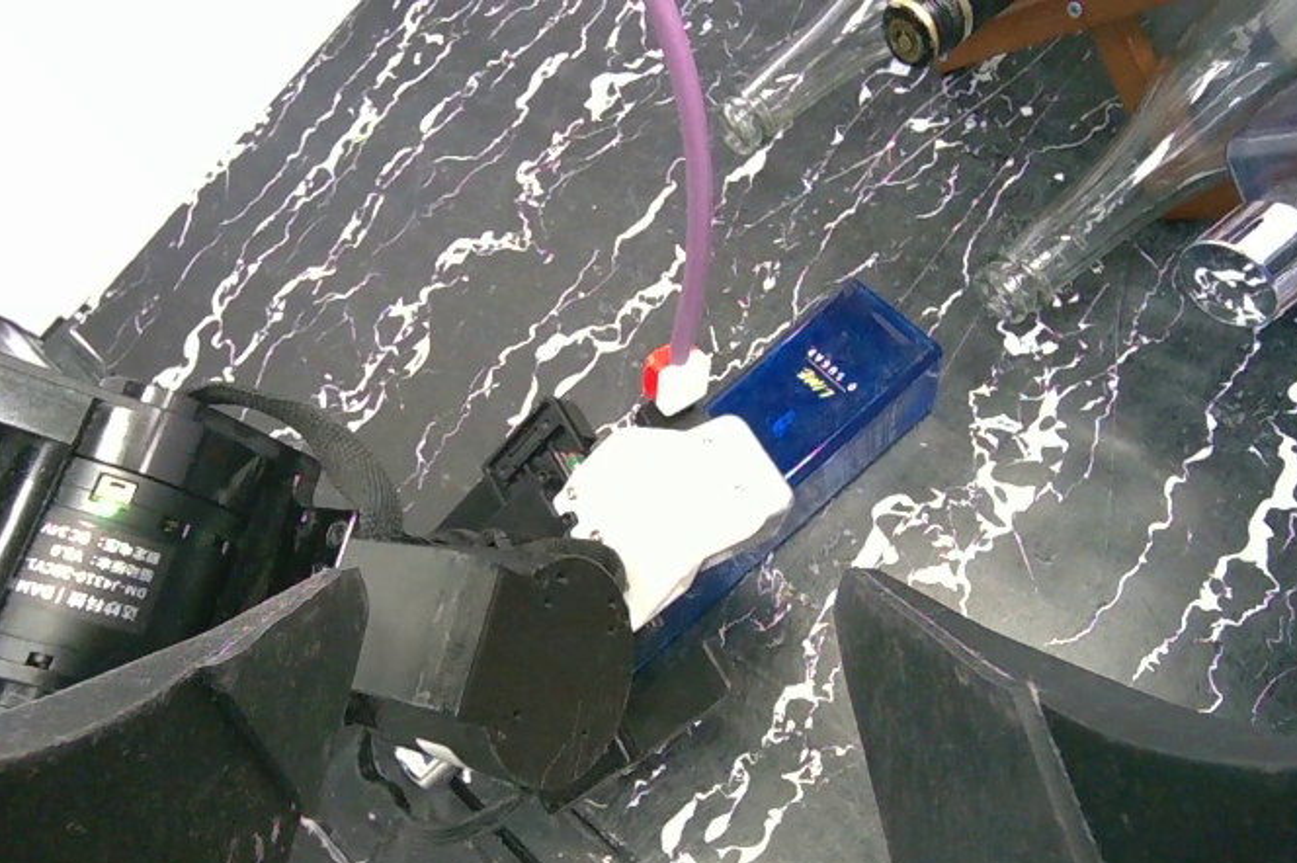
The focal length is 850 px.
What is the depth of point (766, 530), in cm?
27.9
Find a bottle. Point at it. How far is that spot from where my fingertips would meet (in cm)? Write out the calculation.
Where the fingertips would meet: pixel (598, 586), depth ≈ 14.9 cm
Bottle: pixel (1260, 40), depth ≈ 33.8 cm
Forward = object depth - fingertip depth = 33.8 - 14.9 = 18.9 cm
Right of the fingertips ≈ 26.5 cm
Down from the fingertips ≈ -19.6 cm
Total distance = √(forward² + right² + down²) = √(18.9² + 26.5² + (-19.6)²) = 38.0 cm
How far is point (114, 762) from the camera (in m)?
0.075
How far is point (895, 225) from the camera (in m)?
0.470
